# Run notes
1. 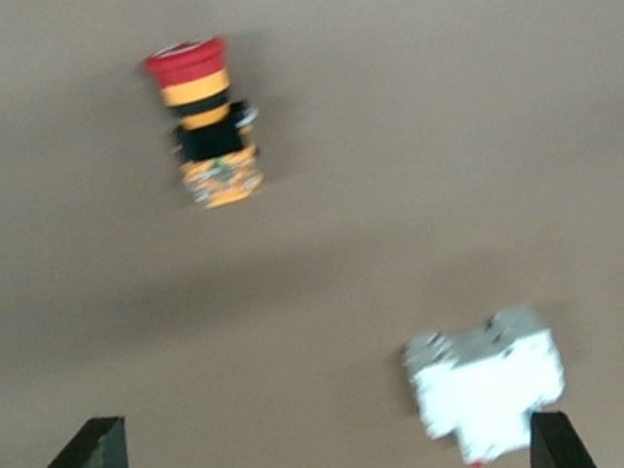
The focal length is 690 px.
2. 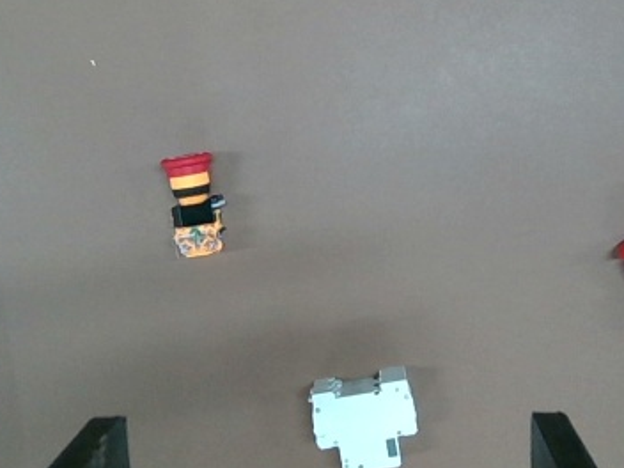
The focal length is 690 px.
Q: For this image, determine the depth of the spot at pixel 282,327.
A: 56.0 centimetres
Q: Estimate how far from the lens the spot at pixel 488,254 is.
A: 54.0 centimetres
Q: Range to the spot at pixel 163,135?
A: 54.7 centimetres
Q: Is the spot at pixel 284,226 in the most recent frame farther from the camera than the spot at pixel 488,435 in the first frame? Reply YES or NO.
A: YES
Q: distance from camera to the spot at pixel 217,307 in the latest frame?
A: 56.2 centimetres
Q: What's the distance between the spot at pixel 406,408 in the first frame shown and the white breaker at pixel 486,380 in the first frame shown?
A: 6.4 centimetres
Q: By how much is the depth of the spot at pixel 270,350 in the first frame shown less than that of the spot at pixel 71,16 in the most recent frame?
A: 14.1 centimetres
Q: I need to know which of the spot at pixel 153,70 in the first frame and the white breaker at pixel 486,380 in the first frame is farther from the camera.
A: the white breaker at pixel 486,380 in the first frame
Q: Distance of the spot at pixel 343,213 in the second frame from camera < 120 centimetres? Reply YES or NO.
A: YES
